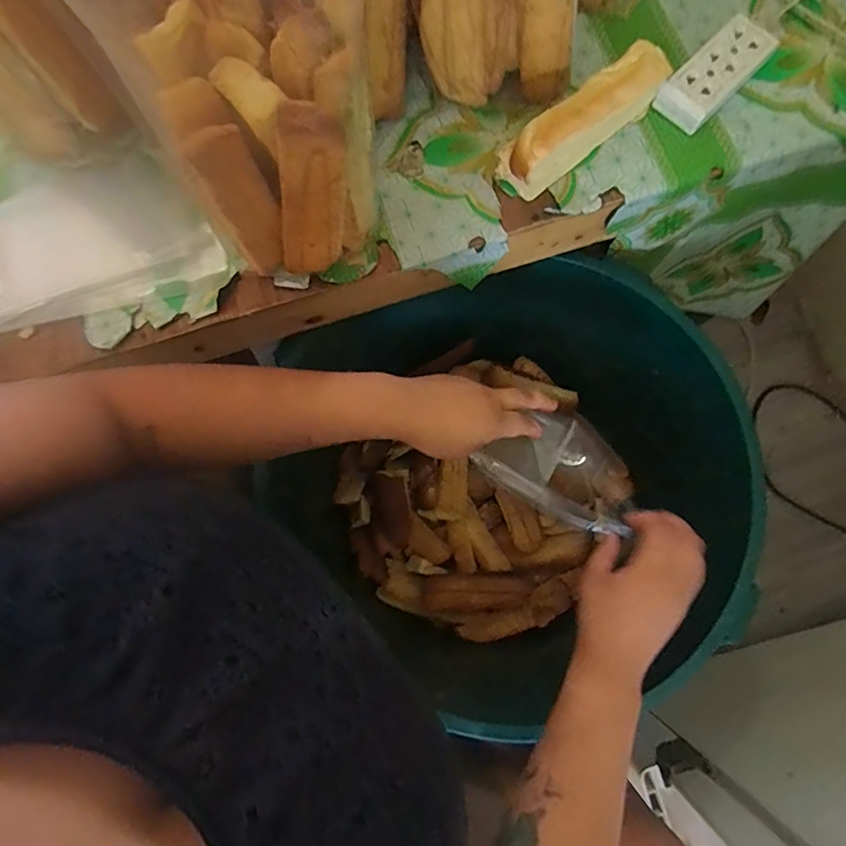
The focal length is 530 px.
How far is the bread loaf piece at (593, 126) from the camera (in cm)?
42.0
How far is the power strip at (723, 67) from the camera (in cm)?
43.8
